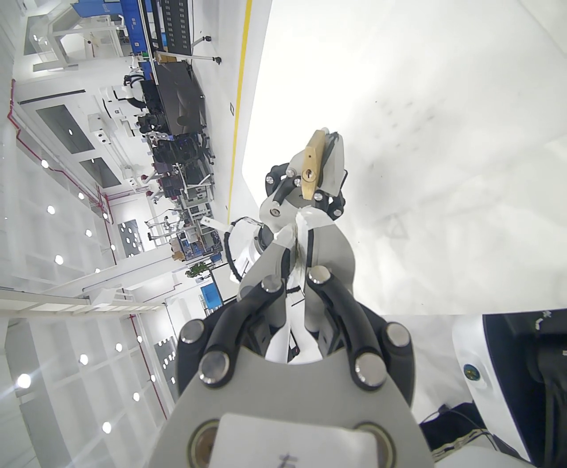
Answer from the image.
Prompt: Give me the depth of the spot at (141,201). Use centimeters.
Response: The depth is 644.8cm.

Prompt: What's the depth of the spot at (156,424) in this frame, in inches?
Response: The spot at (156,424) sits about 205.9in away.

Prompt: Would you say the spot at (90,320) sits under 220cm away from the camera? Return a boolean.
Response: False

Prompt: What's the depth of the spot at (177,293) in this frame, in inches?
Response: Somewhere near 249.5in.

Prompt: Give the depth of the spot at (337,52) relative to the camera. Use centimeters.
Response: Estimated at 29.1cm.

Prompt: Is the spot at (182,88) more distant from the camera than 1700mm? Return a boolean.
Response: True

